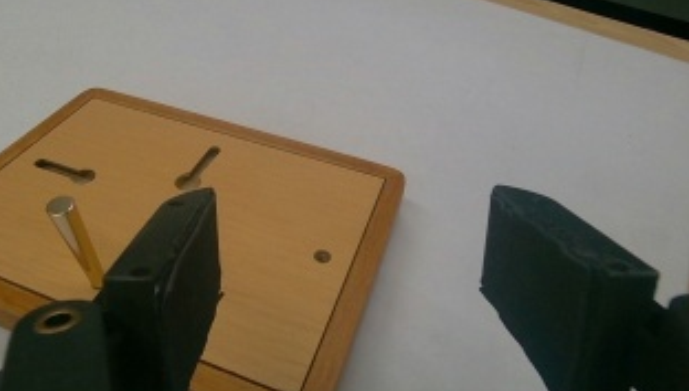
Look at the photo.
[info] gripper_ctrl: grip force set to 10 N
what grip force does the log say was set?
10 N
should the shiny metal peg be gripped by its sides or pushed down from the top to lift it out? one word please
sides
Seen from the camera, which is farther off, pixel column 345, row 36 or pixel column 398, row 341?
Pixel column 345, row 36
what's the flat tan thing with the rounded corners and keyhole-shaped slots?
it's a wooden board with slots and a hole cut into it.
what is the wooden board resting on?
the wooden board is resting on a plain, whitish surface.
